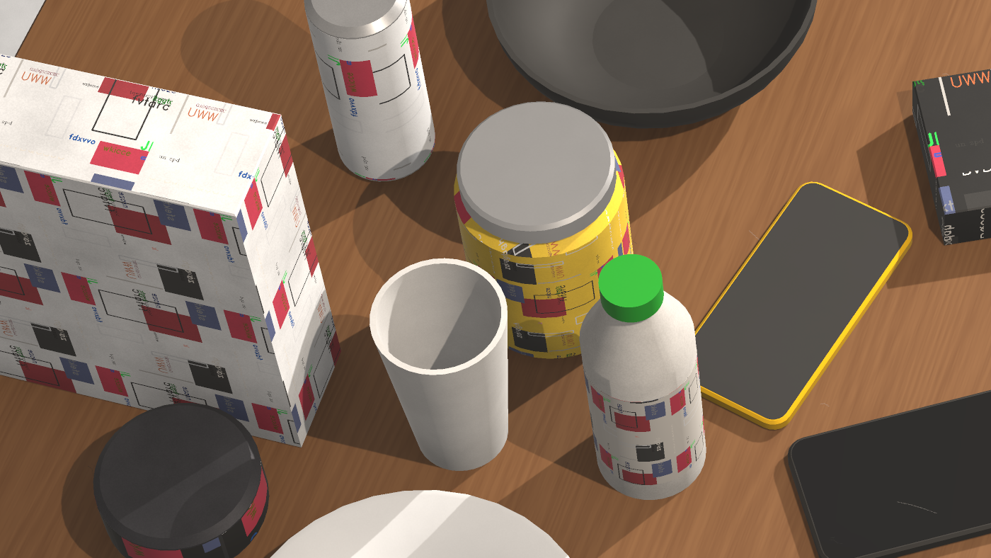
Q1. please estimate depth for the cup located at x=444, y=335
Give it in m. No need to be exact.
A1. 1.8m.

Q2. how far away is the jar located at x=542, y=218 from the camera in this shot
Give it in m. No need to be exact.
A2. 1.7m.

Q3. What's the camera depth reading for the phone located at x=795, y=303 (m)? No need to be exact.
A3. 1.8m.

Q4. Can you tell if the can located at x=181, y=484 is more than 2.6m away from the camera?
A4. No.

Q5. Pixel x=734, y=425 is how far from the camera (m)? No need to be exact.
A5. 1.8m.

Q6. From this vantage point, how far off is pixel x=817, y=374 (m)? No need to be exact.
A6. 1.8m.

